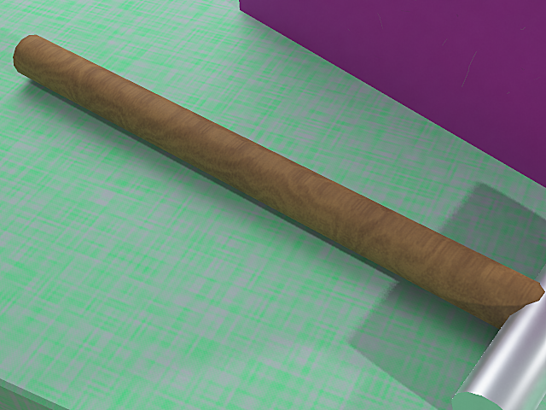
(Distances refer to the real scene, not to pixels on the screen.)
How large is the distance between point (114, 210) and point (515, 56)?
20.4 cm

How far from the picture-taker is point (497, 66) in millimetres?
377

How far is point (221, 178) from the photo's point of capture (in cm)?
39.1

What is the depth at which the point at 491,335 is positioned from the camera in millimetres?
334

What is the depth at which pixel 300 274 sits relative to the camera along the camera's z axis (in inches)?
14.20

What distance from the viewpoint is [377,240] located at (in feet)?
1.134

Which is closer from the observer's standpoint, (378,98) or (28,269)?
(28,269)

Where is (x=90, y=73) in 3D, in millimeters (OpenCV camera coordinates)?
(-99, -71, 430)

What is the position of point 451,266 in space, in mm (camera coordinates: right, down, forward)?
(74, 25, 330)

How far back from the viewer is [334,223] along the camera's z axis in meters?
0.356

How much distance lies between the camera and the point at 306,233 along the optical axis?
1.240 ft

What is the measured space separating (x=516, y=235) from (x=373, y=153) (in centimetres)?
8.6

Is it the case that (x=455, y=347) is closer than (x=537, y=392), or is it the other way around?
(x=537, y=392)

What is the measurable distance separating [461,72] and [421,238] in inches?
4.08

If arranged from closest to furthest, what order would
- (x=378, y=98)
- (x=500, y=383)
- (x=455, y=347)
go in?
(x=500, y=383) < (x=455, y=347) < (x=378, y=98)

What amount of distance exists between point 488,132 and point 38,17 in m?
0.299

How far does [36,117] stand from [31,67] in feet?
0.094

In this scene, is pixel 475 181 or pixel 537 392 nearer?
pixel 537 392

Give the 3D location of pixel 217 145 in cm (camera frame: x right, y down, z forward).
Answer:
(-2.7, -2.9, 38.8)

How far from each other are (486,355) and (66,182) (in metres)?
0.226

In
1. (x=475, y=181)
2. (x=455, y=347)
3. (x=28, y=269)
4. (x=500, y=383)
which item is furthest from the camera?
(x=475, y=181)

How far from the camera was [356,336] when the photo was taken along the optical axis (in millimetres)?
336

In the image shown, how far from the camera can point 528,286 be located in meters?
0.320
